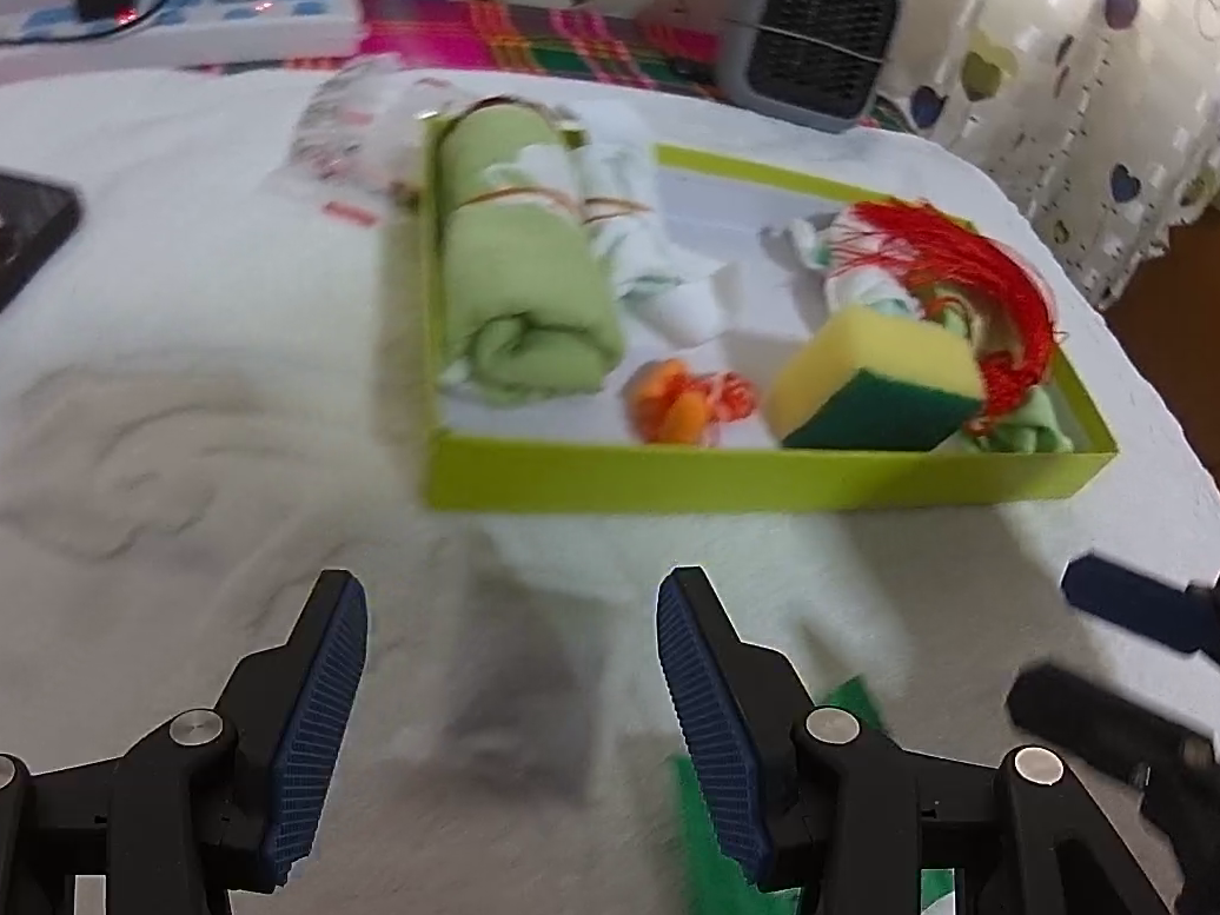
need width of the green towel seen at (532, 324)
Probably around 42 millimeters.
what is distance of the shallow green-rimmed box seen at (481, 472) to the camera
That's 176 millimeters.
